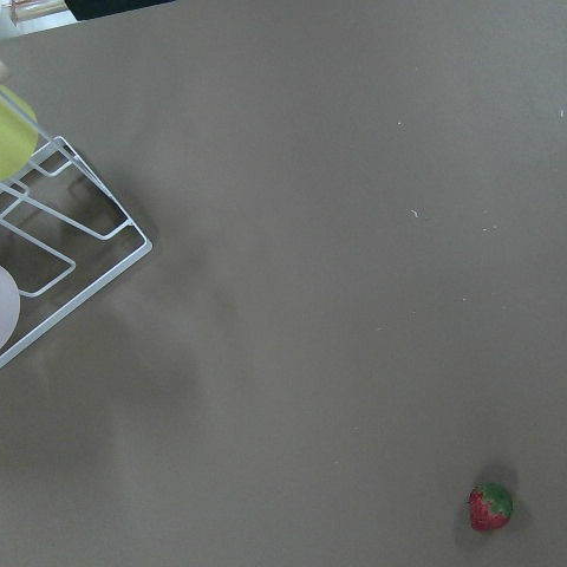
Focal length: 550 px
Input: Across, is the strawberry bigger than 0.07 m?
Options: Yes | No
Output: No
Input: Along the viewing direction, how far away is the strawberry?
Options: 0.719 m | 0.391 m
Output: 0.391 m
